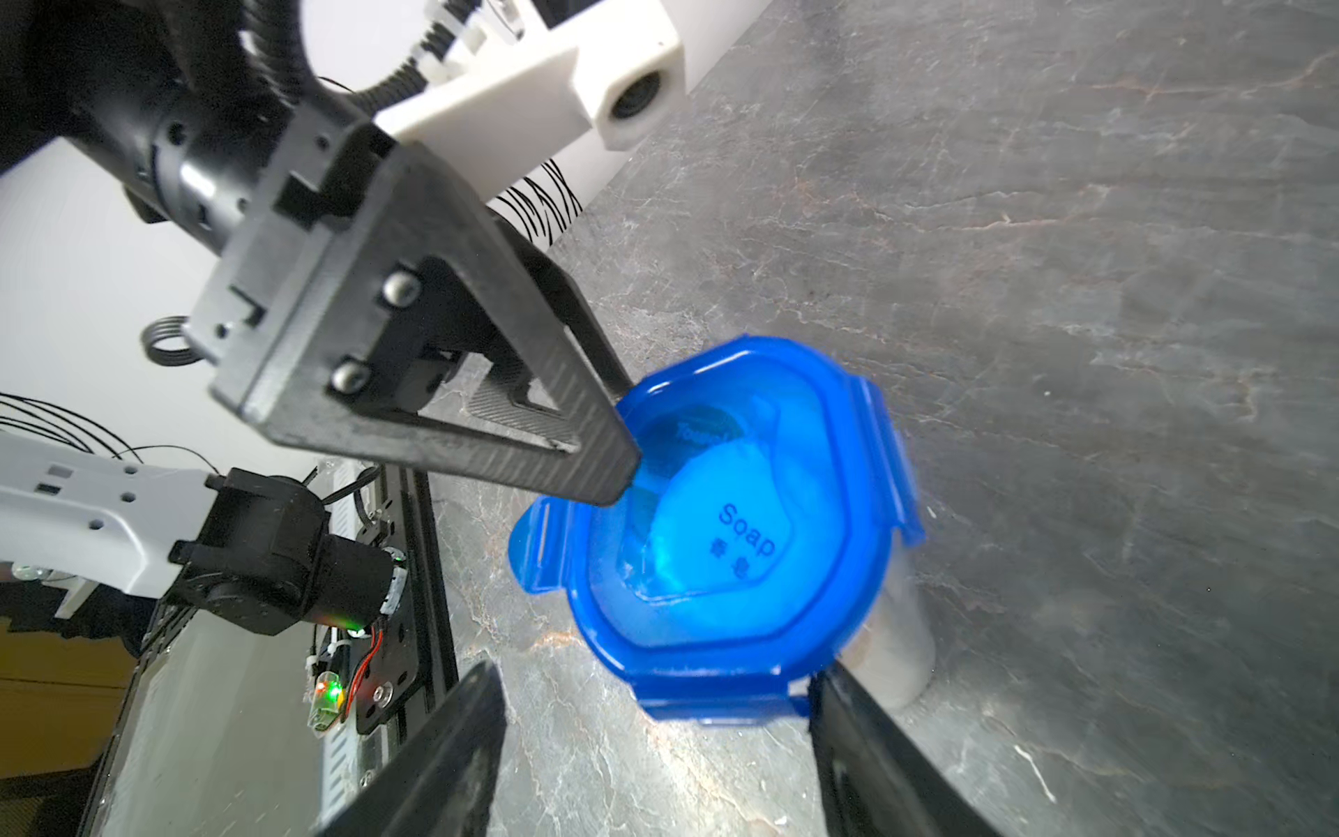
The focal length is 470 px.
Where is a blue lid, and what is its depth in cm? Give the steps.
Location: (722, 577)
Opposite edges: (615, 672), (865, 380)
Apparent size = sqrt((865 - 615)^2 + (672 - 380)^2) = 384 px
Real size ≈ 8.4 cm
Distance from the camera = focal length * real size / apparent size = 470 * 8.4 / 384 = 10.3 cm
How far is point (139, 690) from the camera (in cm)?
64.0
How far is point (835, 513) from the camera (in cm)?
9.8
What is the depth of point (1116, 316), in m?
0.212
